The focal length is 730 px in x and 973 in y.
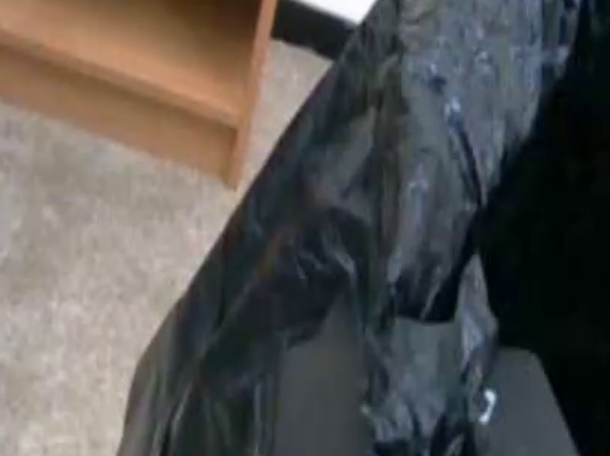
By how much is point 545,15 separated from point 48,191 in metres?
0.64

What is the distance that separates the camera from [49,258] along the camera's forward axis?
652mm

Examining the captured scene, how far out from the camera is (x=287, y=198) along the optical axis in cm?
11.7

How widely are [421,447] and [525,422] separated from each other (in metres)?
0.02

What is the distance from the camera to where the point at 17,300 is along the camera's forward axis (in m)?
0.61

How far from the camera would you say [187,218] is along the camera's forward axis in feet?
2.46

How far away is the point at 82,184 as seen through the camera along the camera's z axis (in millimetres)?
733

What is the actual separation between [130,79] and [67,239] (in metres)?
0.15

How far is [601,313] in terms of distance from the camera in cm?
22.4

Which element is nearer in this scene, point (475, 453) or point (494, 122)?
point (475, 453)

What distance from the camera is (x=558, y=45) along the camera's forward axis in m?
0.14

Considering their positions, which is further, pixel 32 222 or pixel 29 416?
pixel 32 222

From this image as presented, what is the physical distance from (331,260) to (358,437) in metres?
0.03

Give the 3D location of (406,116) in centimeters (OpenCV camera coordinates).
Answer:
(1.5, -1.2, 10.7)

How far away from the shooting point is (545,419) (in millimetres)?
92

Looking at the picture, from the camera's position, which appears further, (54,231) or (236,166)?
(236,166)

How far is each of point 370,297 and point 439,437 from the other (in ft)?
0.06

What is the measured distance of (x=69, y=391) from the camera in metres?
0.56

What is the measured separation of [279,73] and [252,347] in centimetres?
92.6

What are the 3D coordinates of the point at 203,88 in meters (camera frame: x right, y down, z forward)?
(-0.104, -0.106, 0.779)

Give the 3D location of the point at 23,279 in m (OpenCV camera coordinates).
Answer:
(-0.238, 0.034, 0.626)

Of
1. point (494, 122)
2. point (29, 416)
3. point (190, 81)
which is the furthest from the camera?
point (190, 81)

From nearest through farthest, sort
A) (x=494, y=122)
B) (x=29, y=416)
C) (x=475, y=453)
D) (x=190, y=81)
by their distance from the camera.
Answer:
(x=475, y=453) → (x=494, y=122) → (x=29, y=416) → (x=190, y=81)
